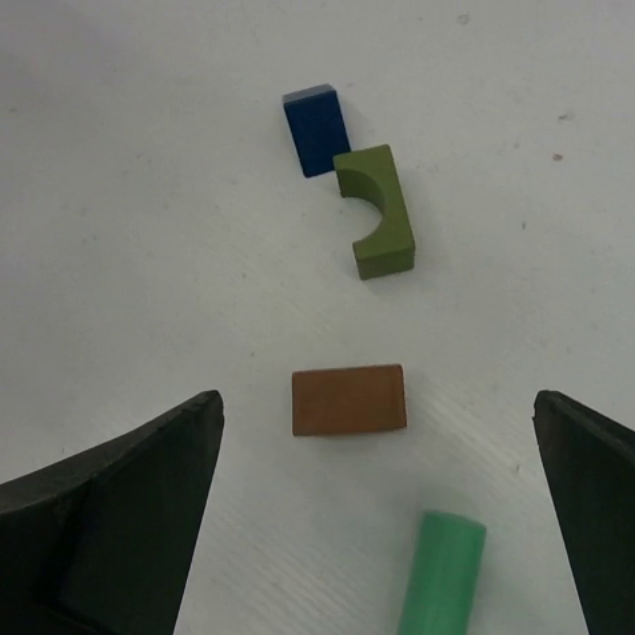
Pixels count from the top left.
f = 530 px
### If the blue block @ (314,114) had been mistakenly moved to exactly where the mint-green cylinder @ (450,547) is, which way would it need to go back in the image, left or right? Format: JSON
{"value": "left"}

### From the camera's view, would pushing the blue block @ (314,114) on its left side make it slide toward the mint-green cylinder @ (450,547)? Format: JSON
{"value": "yes"}

